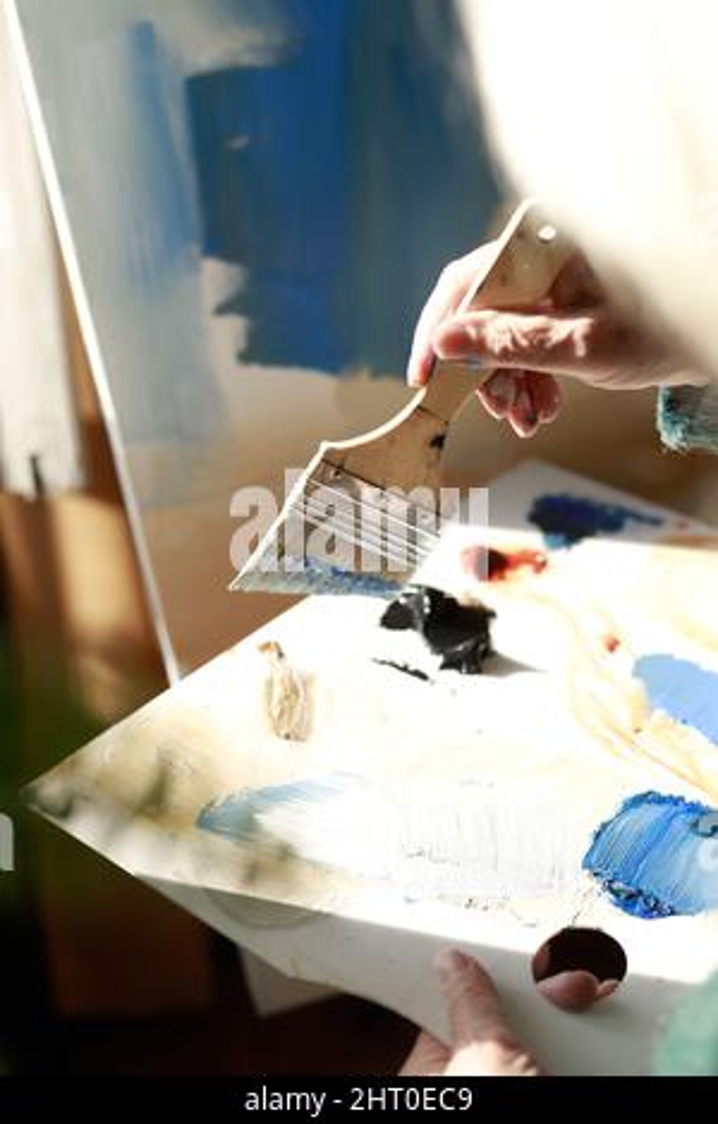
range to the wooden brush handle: 85.3 cm
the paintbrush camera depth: 86.0 cm
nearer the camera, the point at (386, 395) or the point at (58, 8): The point at (58, 8)
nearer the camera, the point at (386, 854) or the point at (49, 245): The point at (386, 854)
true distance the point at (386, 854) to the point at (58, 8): 38.2 cm
